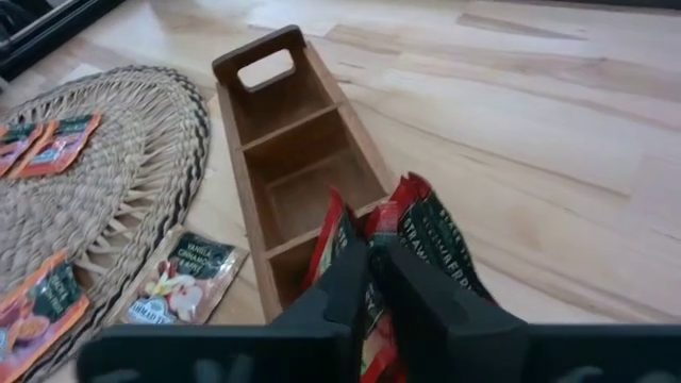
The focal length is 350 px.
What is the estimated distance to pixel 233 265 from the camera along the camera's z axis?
0.22 m

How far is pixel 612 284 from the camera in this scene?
0.16 metres

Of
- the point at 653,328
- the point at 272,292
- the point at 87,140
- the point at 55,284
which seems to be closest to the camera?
the point at 653,328

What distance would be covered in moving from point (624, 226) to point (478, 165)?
8.0cm

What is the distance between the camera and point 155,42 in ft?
1.43

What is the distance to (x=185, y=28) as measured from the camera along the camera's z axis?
437 millimetres

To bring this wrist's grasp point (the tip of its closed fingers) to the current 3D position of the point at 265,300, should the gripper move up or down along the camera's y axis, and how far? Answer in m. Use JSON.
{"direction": "down", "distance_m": 0.028}

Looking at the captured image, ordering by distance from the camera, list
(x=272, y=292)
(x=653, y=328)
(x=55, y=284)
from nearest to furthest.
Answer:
(x=653, y=328) → (x=272, y=292) → (x=55, y=284)

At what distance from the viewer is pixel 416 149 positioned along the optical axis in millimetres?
238

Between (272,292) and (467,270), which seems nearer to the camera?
(467,270)

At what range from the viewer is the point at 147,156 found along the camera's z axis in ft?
0.97

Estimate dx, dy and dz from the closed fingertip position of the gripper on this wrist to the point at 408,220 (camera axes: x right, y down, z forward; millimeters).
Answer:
(13, -9, 15)

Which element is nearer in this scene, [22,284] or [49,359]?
[49,359]

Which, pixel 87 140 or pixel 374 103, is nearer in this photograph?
pixel 374 103

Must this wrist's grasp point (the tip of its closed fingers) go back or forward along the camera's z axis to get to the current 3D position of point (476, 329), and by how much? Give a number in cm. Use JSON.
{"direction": "back", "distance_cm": 5.4}

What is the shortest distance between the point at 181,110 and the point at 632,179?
1.138 ft

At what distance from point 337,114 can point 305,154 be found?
35 millimetres

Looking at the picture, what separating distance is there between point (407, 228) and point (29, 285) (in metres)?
0.27

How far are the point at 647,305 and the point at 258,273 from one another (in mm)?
177

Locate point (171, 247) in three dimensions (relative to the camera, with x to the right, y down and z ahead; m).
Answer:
(-0.115, 0.037, 0.234)

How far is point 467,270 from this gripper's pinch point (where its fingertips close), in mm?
30

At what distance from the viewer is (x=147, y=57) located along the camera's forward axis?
417 mm

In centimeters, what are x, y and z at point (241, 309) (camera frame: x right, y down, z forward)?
(-5.9, 6.8, 20.2)

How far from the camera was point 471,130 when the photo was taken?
0.23 metres

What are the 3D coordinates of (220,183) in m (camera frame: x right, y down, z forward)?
(-0.092, -0.007, 0.265)

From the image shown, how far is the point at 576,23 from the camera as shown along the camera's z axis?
26.8 centimetres

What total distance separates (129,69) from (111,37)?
5.30 inches
